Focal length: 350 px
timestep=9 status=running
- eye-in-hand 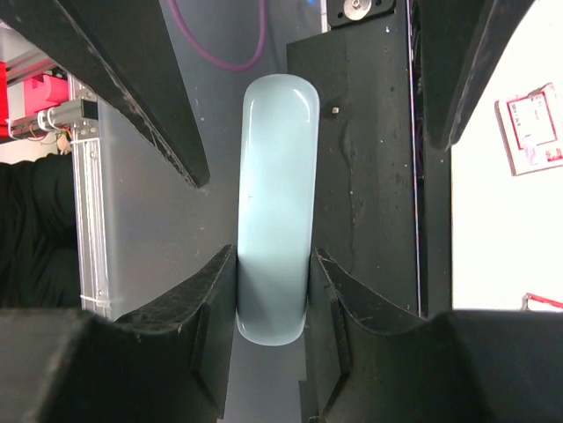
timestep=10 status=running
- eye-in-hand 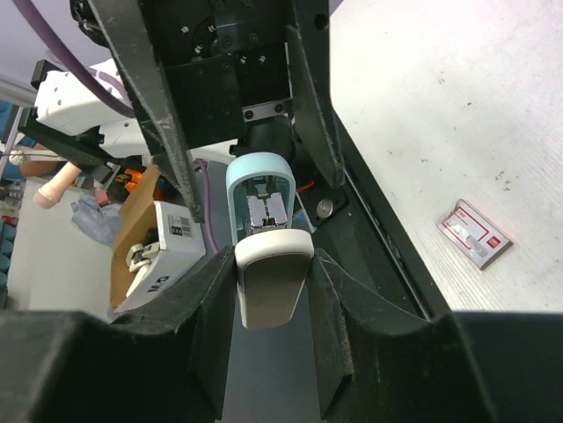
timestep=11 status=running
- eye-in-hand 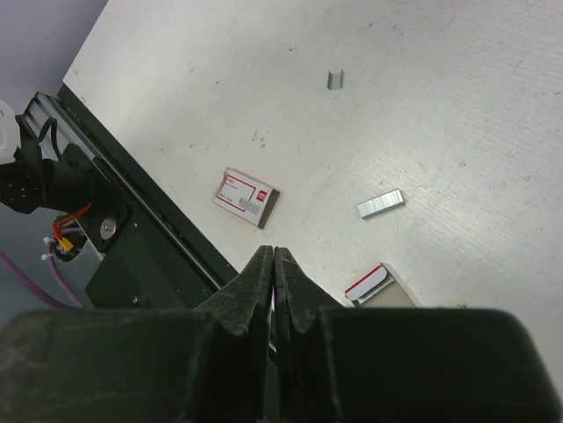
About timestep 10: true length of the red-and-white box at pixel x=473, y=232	2.5 inches.
